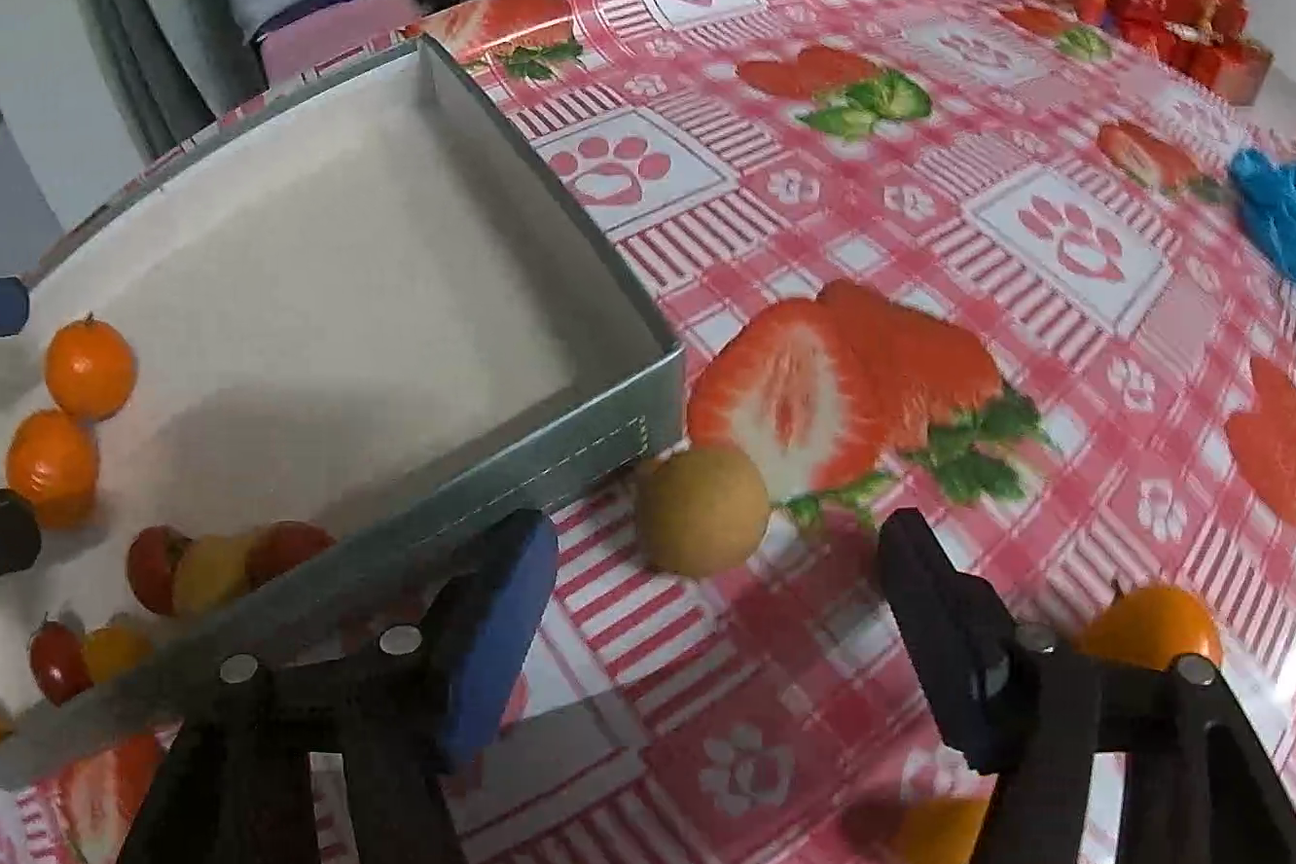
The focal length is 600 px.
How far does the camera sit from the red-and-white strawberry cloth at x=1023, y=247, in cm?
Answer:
It's roughly 18.6 cm from the lens.
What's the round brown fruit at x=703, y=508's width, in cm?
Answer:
It's about 2.6 cm across.
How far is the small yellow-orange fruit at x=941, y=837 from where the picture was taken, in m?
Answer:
Somewhere near 0.075 m.
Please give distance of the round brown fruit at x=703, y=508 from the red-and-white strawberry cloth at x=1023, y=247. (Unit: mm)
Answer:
~150 mm
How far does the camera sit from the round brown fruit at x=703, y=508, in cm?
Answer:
It's about 10.7 cm away.
